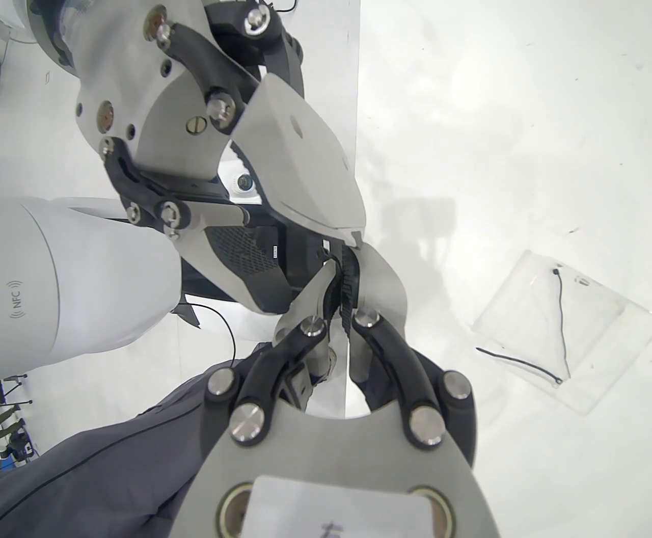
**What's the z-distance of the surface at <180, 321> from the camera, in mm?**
1613 millimetres.

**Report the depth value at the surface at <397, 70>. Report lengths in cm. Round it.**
23 centimetres.

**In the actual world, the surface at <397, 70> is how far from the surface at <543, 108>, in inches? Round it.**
5 inches.

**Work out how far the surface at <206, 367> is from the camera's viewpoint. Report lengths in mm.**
1561 millimetres.

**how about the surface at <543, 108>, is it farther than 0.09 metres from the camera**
Yes.

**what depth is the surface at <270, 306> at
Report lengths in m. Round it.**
0.09 metres.

